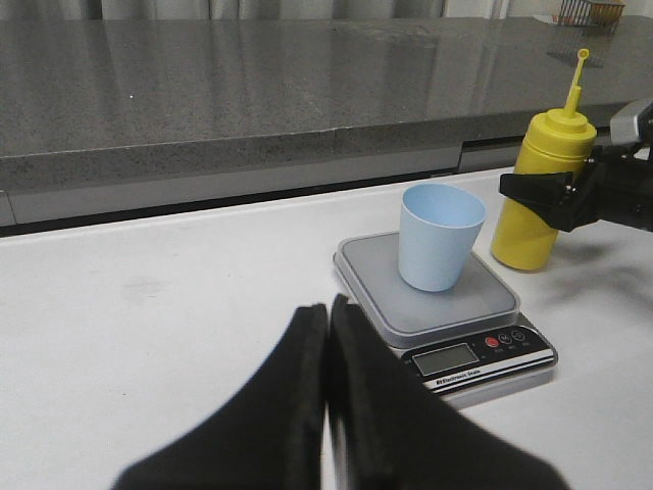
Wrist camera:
- the cup grasp width (centimetres): 6.5
- the cup tip-to-tip length (centimetres): 10.0
- the cup near (x=443, y=216) / the scale near (x=463, y=337) distance (centimetres): 11.3
